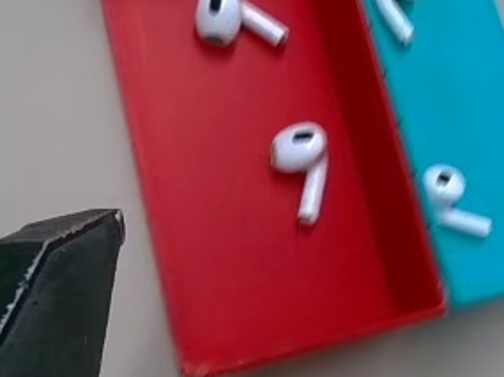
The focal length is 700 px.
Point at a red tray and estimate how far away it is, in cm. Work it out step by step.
Position in the image: (262, 287)
Endpoints: (131, 131), (378, 69)
Apparent size = √((378 - 131)² + (131 - 69)²) = 255 px
True size ≈ 7.9 cm
Distance = focal length · true size / apparent size = 700 · 7.9 / 255 = 21.7 cm
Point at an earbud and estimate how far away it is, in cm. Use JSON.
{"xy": [220, 16], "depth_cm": 22.1}
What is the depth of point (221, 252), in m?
0.213
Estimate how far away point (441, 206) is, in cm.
23.1
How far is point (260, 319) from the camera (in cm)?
20.9
